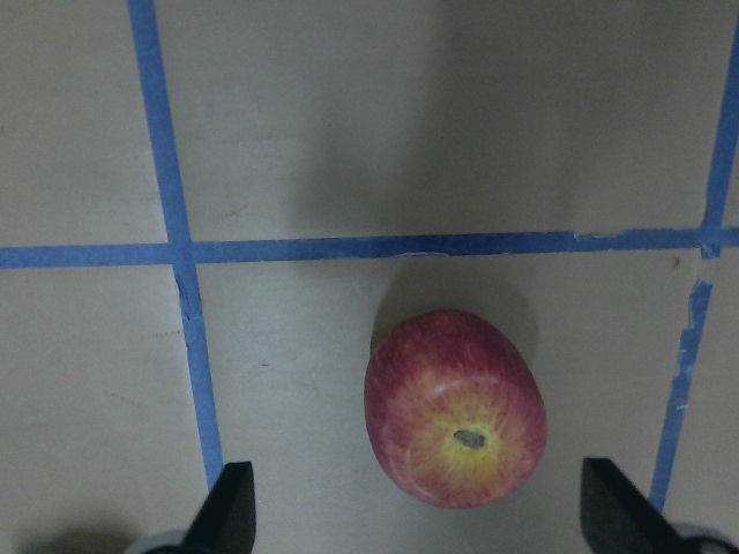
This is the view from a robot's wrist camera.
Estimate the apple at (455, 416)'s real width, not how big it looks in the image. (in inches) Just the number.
2.7

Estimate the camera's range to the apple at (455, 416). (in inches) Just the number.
7.9

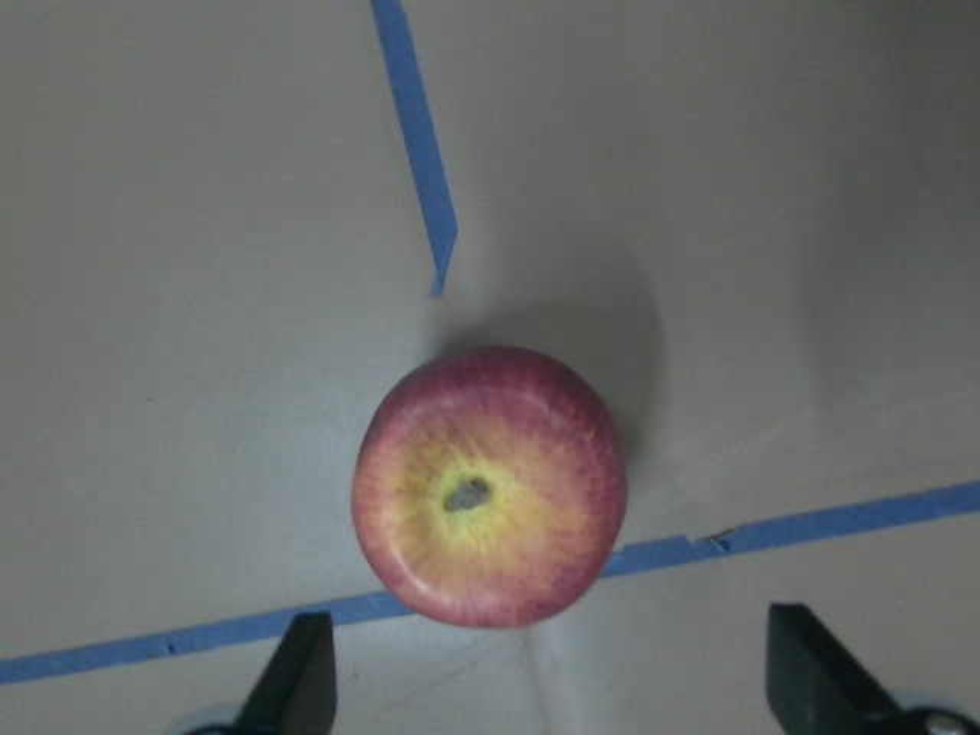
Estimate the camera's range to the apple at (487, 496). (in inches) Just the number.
6.5

